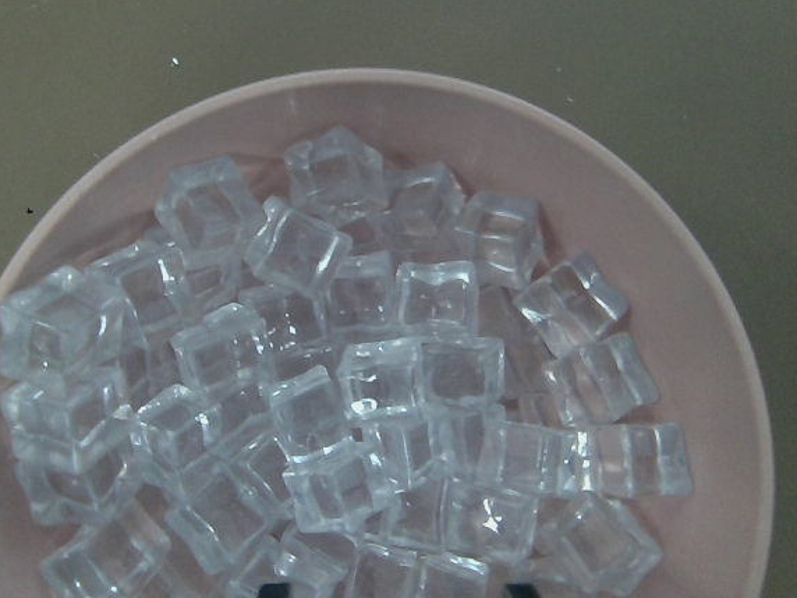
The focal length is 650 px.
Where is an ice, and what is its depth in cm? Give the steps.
Location: (569, 304)
Edges: (539, 331), (606, 280)
Apparent size = √((606 - 539)² + (331 - 280)²) = 84 px
Actual size ≈ 2.8 cm
Depth = focal length × actual size / apparent size = 650 × 2.8 / 84 = 21.7 cm
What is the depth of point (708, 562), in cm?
20.0
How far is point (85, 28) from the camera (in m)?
0.255
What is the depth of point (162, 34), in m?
0.256
